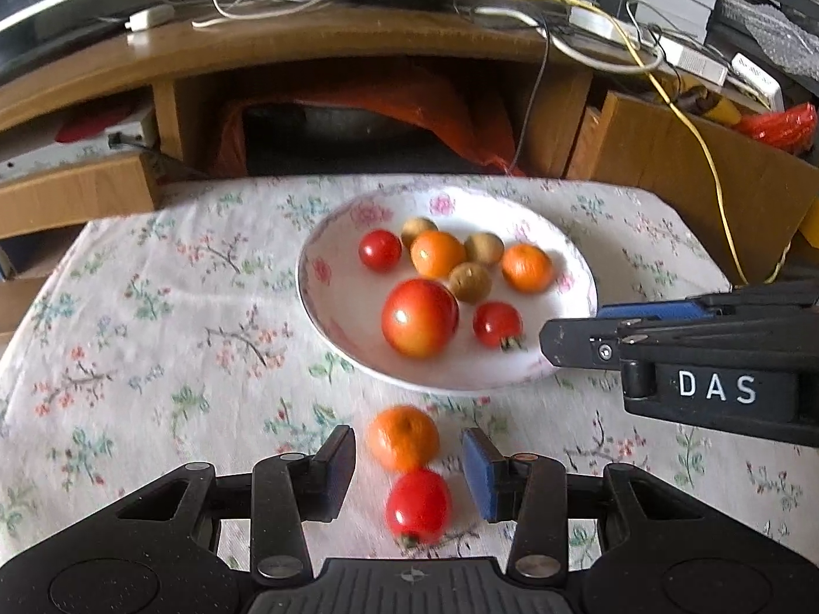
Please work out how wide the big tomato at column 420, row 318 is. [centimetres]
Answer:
4.2 cm
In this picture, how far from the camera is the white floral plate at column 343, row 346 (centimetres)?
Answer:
22.4 cm
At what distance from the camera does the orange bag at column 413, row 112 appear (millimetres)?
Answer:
399 mm
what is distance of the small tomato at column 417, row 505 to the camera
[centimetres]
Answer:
18.0 cm
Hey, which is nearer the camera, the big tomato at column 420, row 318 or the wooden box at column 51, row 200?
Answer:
The big tomato
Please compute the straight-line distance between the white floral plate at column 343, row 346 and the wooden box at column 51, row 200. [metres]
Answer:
0.337 m
